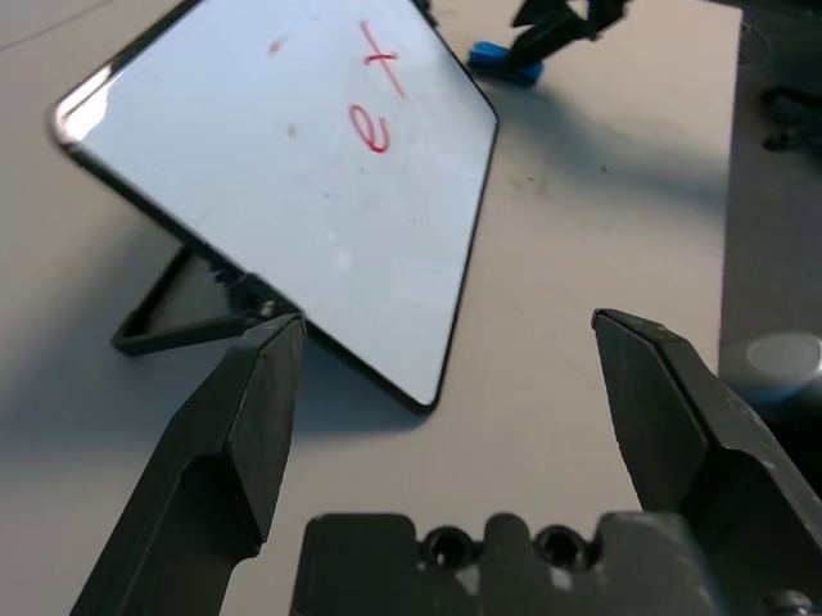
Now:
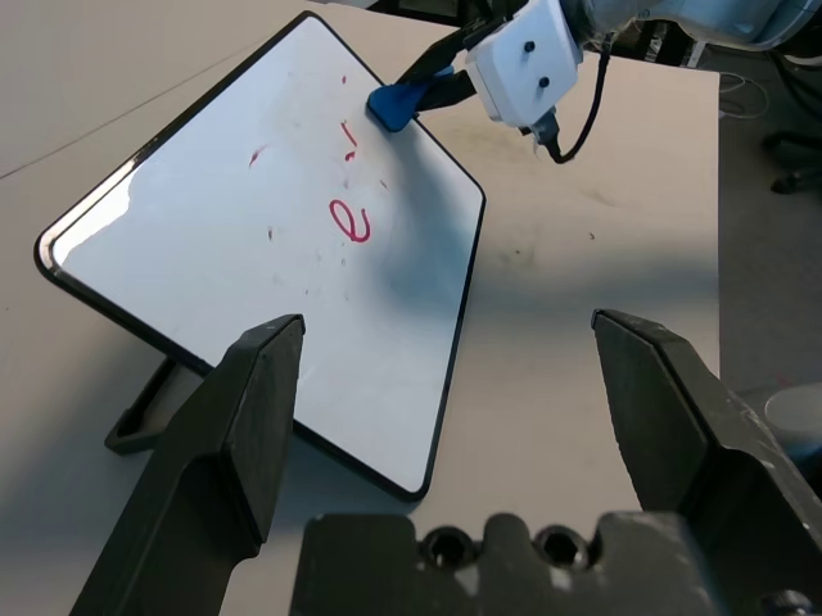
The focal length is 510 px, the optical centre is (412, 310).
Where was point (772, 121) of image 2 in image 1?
[773, 74]
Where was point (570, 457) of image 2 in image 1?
[575, 379]
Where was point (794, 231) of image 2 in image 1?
[779, 190]
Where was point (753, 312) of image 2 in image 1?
[731, 267]
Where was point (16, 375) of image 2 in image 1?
[13, 268]
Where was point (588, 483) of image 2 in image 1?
[591, 403]
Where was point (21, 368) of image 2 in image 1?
[18, 261]
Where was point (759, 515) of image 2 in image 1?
on the gripper
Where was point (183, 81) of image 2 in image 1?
out of view
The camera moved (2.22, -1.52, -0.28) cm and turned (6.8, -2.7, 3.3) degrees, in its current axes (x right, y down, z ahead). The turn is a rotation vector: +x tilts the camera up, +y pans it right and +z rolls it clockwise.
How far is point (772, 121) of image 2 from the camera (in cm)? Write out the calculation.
Match in image 1: (773, 74)
Lens distortion: small
With the camera's turn undone = (773, 74) rotated by (-6.8, 2.7, -3.3) degrees = (779, 117)
Disparity in x = 779 - 772 = 7 px, too small to triangulate
Depth ~ 202.8 cm
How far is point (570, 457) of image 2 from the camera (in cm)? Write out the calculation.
Match in image 1: (575, 379)
Lens distortion: small
With the camera's turn undone = (575, 379) rotated by (-6.8, 2.7, -3.3) degrees = (612, 433)
Disparity in x = 612 - 570 = 42 px
Pixels from centre = 612 - 412 = 200 px
Depth = (focal length * move right - pixels from centre * move ahead) / disparity = (510 * 2.22 - 200 * (-0.28)) / 42 = (1132.2 - (-56)) / 42 = 1188.2 / 42 = 28.3 cm
